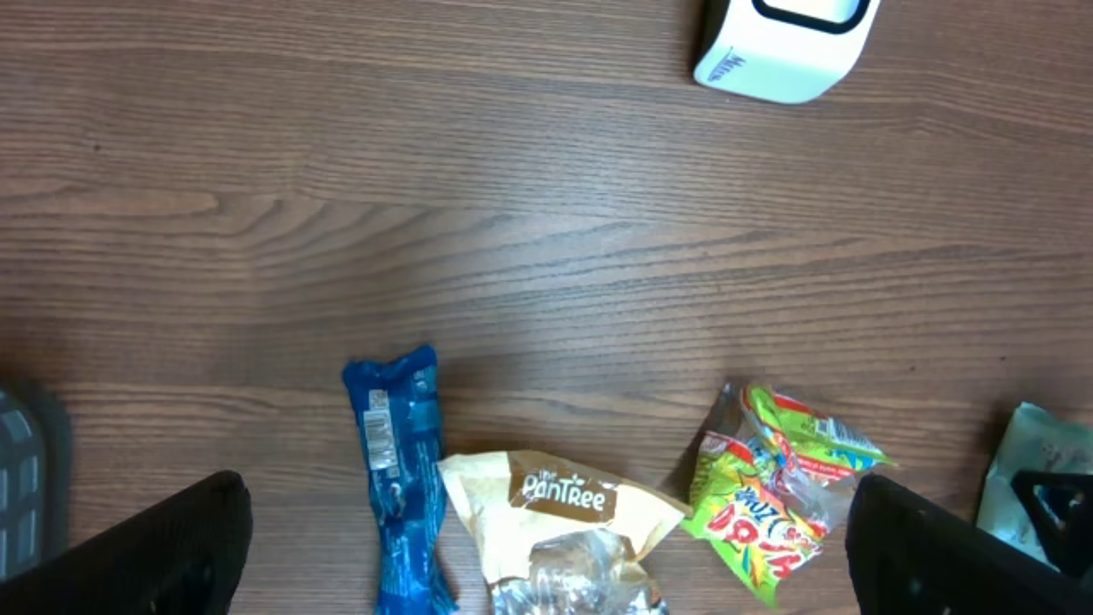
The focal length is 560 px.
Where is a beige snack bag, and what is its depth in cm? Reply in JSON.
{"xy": [564, 521], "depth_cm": 34.5}
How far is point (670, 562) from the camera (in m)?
0.406
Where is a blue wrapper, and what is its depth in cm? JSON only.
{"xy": [393, 386], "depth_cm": 34.9}
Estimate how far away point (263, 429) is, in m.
0.363
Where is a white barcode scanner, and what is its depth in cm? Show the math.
Location: (783, 45)
Endpoints: (702, 52), (859, 52)
Size in the image = 859 - 702 = 157 px
Actual size ≈ 9.3 cm
Depth = focal length × actual size / size in the image = 560 × 9.3 / 157 = 33.2 cm
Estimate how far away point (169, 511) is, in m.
0.073
